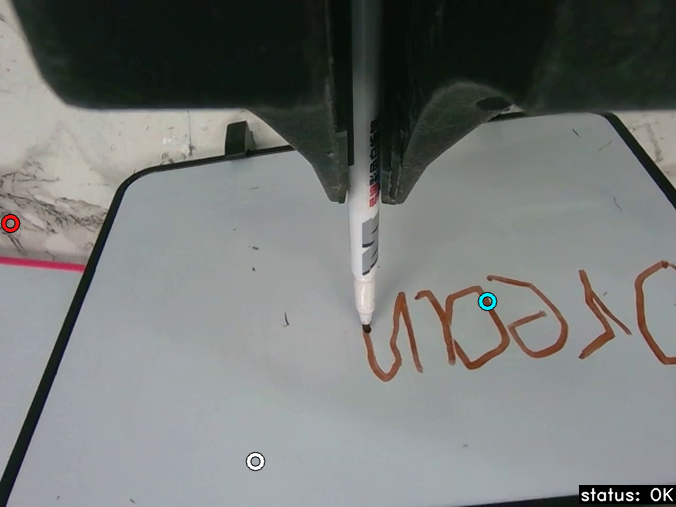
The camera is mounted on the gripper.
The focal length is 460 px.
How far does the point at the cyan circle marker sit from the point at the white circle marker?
4.4 inches

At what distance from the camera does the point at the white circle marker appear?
6.6 inches

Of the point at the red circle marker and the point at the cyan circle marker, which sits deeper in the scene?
the point at the red circle marker

